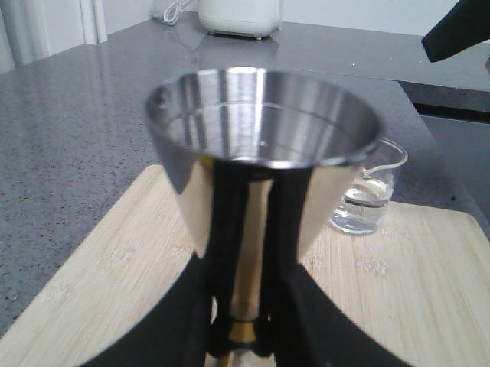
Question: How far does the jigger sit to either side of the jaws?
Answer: 0.005 metres right

